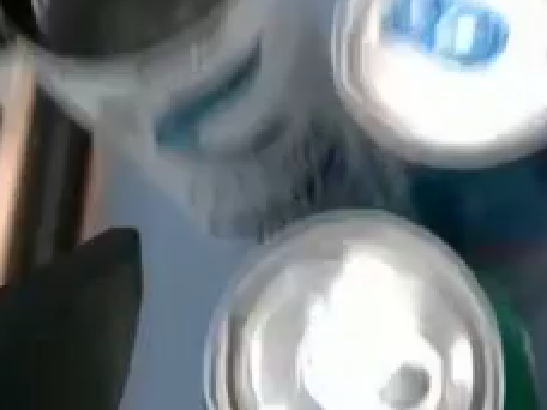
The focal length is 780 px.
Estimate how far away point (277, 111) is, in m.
0.167
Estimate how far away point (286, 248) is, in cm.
14.7
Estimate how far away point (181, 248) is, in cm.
28.7
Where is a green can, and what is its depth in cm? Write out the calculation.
Location: (363, 372)
Edges: (202, 381), (505, 381)
Apparent span = 505 - 202 = 303 px
True span ≈ 5.3 cm
Distance from the camera = focal length · true span / apparent span = 780 · 5.3 / 303 = 13.6 cm
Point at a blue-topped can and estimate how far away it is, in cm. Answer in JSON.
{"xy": [471, 49], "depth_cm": 14.3}
